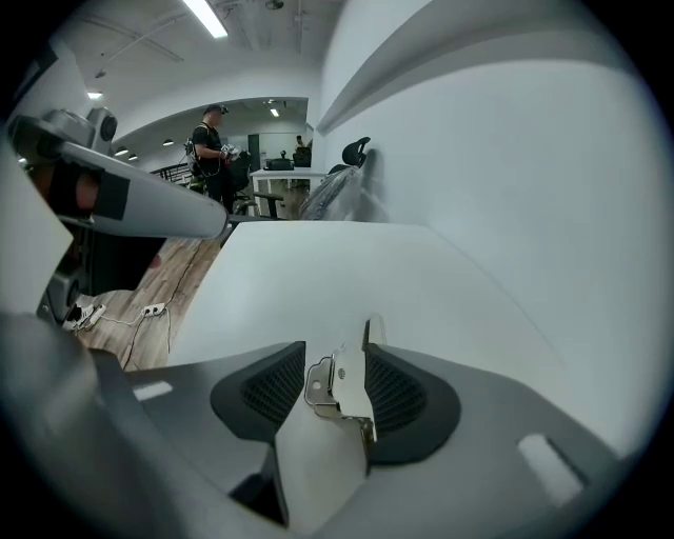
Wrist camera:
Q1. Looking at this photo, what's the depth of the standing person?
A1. Around 56.4 in.

